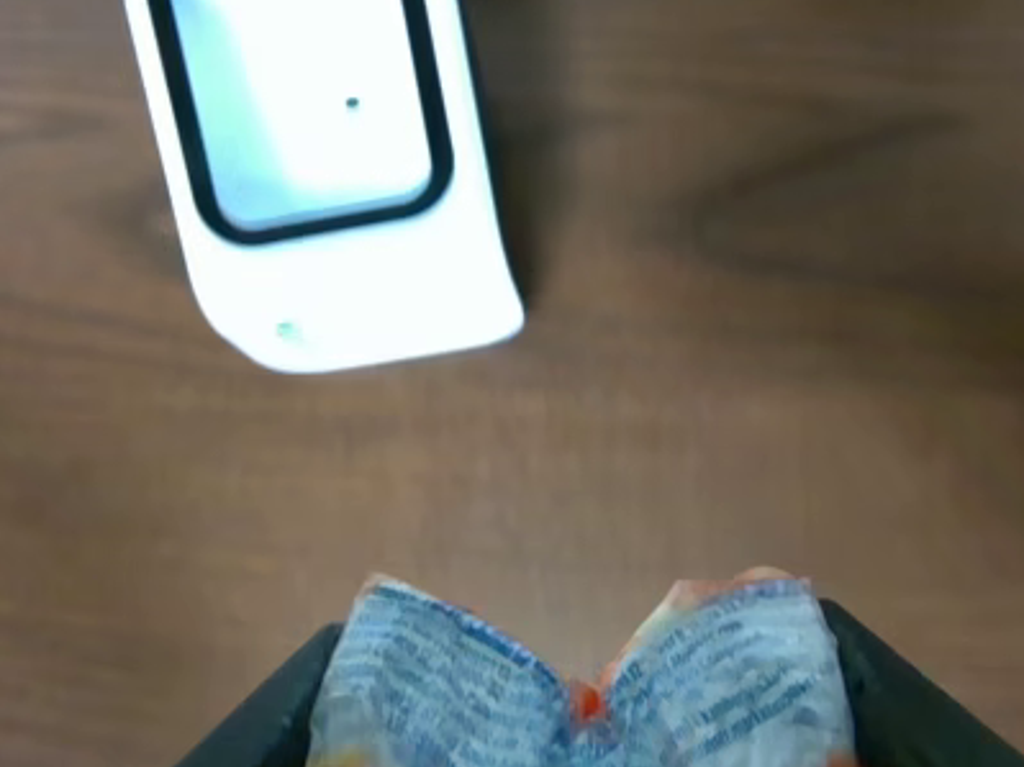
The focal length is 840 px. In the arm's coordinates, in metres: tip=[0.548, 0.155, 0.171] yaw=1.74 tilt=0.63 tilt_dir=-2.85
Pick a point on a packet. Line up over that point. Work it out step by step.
Packet: at (470, 755)
Where the gripper would land: (560, 687)
Gap right in the image ~ -0.005 m
Gap up in the image ~ -0.002 m
Image right, in the arm's axes = (cos(yaw), sin(yaw)) = (cos(1.74), sin(1.74)) = (-0.168, 0.986)
Image up, in the arm's axes = (-sin(yaw), cos(yaw)) = (-0.986, -0.168)
Move = gap right * image right + gap up * image up = -0.005 * (-0.168, 0.986) + (-0.002) * (-0.986, -0.168) = (0.003, -0.005) m
Goal = tip + move = (0.548, 0.155) + (0.003, -0.005) = (0.551, 0.150) m
Distance to move = sqrt(0.003**2 + (-0.005)**2) = 0.006 m
Lined up already (within 0.02 m)? 0.006 < 0.02, so yes
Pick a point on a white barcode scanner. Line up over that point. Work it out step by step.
White barcode scanner: at (293, 14)
Where the gripper would land: (560, 687)
Gap right in the image ~ -0.080 m
Gap up in the image ~ 0.151 m
Image right, in the arm's axes = (cos(yaw), sin(yaw)) = (cos(1.74), sin(1.74)) = (-0.168, 0.986)
Image up, in the arm's axes = (-sin(yaw), cos(yaw)) = (-0.986, -0.168)
Move = gap right * image right + gap up * image up = -0.080 * (-0.168, 0.986) + 0.151 * (-0.986, -0.168) = (-0.135, -0.104) m
Goal = tip + move = (0.548, 0.155) + (-0.135, -0.104) = (0.413, 0.051) m
Distance to move = sqrt((-0.135)**2 + (-0.104)**2) = 0.170 m
Lined up already (within 0.02 m)? 0.170 >= 0.02, so no
